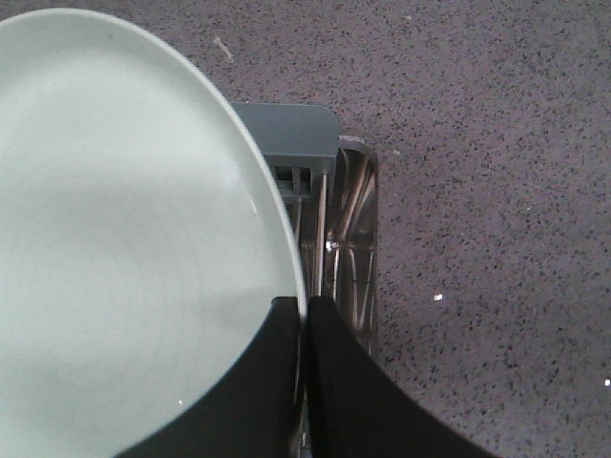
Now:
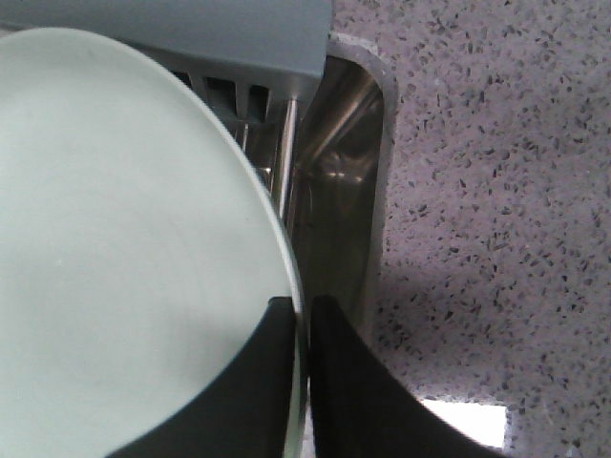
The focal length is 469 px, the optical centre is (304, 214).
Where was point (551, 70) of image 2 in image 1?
[463, 140]
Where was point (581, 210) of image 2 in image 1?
[490, 210]
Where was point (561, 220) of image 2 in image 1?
[479, 217]
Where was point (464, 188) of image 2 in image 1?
[419, 204]
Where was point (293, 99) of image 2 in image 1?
[324, 174]
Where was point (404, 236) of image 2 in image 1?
[388, 232]
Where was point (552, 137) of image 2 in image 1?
[467, 174]
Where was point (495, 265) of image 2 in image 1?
[442, 243]
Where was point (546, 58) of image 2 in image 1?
[460, 134]
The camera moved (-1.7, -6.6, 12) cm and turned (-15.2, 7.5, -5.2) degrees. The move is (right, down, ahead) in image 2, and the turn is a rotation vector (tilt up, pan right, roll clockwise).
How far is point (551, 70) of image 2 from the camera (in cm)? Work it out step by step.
Match in image 1: (463, 140)
Lens distortion: small
Corrected for the turn = (463, 140) rotated by (15.2, -7.5, 5.2) degrees = (418, 22)
Disparity in x = 418 - 551 = -133 px
Pixels from centre = 418 - 304 = 114 px
Depth = (focal length × move right - pixels from centre × move ahead) / disparity = (469 × (-1.7) - 114 × 12) / (-133) = (-797.3 - 1368) / (-133) = -2165.3 / (-133) = 16.3 cm
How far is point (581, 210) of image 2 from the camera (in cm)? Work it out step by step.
Match in image 1: (490, 210)
Lens distortion: small
Corrected for the turn = (490, 210) rotated by (15.2, -7.5, 5.2) degrees = (432, 100)
Disparity in x = 432 - 581 = -149 px
Pixels from centre = 432 - 304 = 128 px
Depth = (focal length × move right - pixels from centre × move ahead) / disparity = (469 × (-1.7) - 128 × 12) / (-149) = (-797.3 - 1536) / (-149) = -2333.3 / (-149) = 15.7 cm
